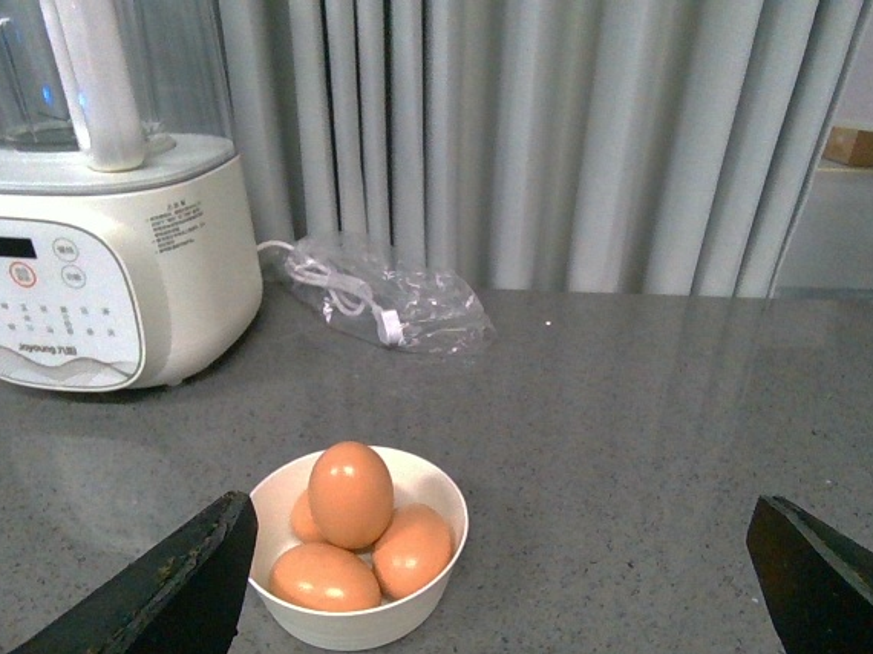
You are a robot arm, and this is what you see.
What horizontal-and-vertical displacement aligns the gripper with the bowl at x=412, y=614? left: 2.2 cm, down: 17.1 cm
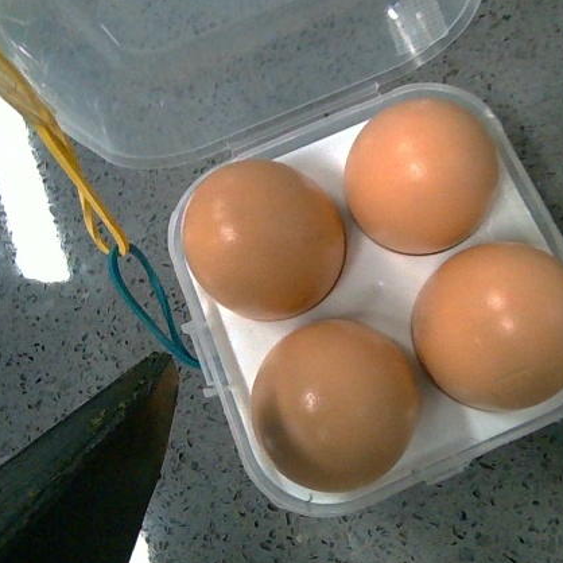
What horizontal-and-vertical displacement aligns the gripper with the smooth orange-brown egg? left: 0.9 cm, down: 1.8 cm
